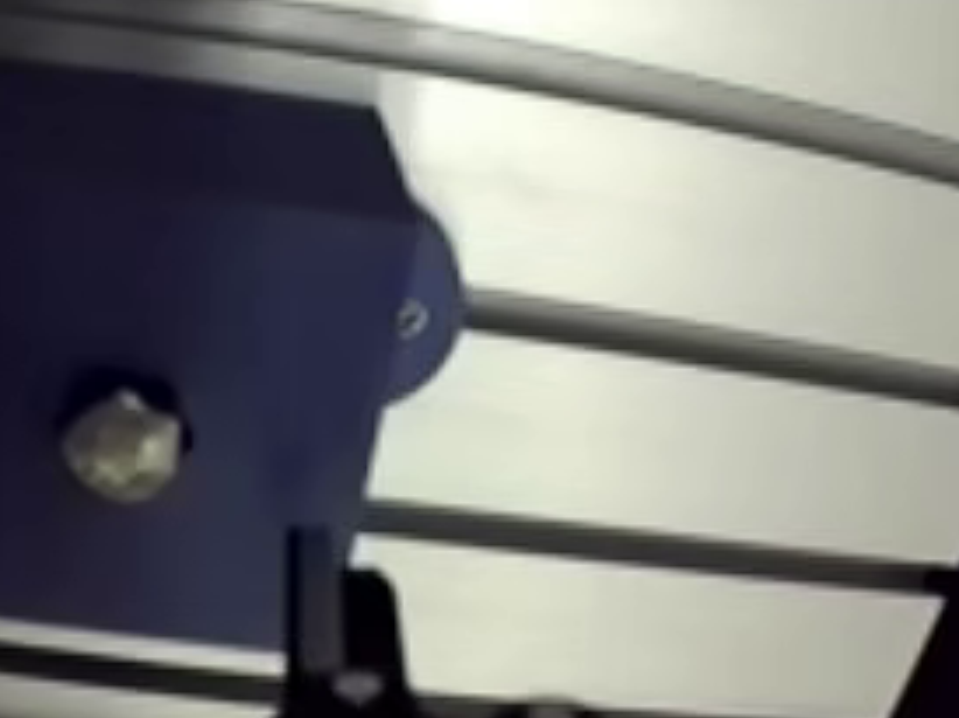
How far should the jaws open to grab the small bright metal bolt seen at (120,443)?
~16 millimetres.
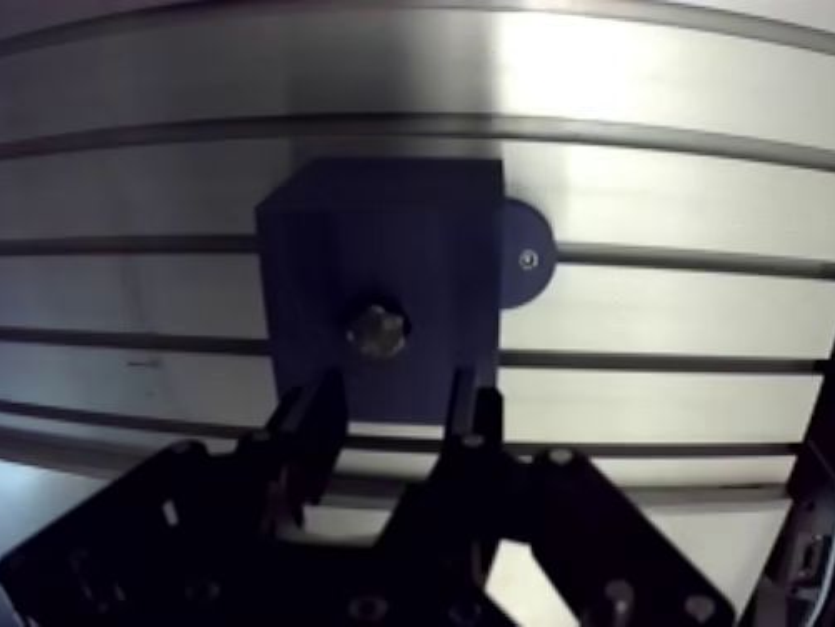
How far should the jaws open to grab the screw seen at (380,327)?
~16 millimetres.
